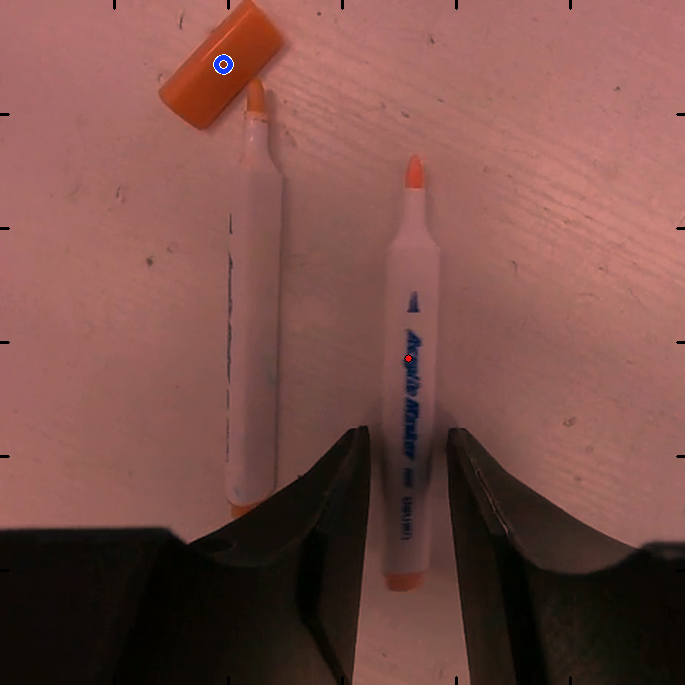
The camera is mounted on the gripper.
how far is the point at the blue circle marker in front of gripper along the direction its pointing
5.0 centimetres forward.
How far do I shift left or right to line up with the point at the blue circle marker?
It comes to 4.2 centimetres left.
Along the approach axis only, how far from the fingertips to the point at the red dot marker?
Estimated 1.0 centimetres.
